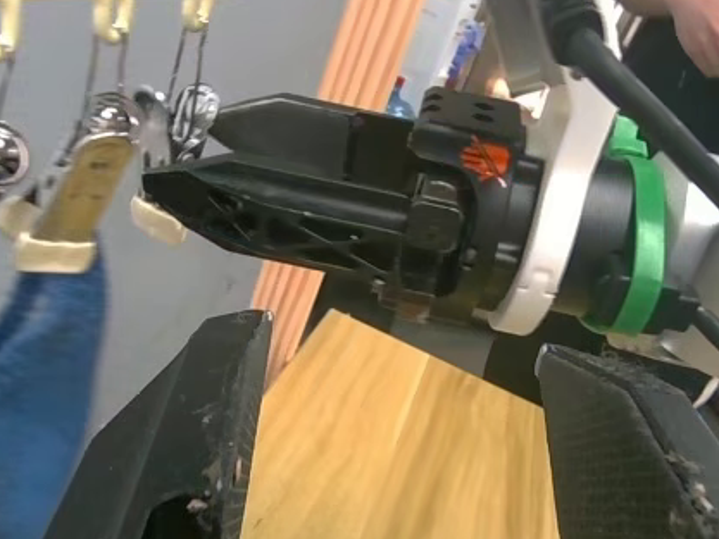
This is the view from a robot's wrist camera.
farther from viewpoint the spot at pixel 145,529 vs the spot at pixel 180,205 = spot at pixel 180,205
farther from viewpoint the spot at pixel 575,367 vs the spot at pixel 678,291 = spot at pixel 678,291
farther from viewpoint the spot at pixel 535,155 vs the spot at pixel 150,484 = spot at pixel 535,155
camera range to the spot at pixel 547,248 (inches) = 6
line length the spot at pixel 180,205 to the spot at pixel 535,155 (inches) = 3
